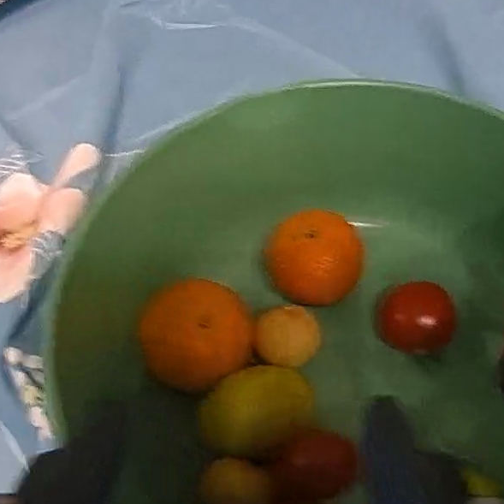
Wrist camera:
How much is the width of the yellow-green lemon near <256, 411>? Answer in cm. Around 4.4 cm across.
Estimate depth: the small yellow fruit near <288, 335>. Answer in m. Estimated at 0.205 m.
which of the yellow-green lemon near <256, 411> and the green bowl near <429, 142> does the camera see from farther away Looks like the green bowl.
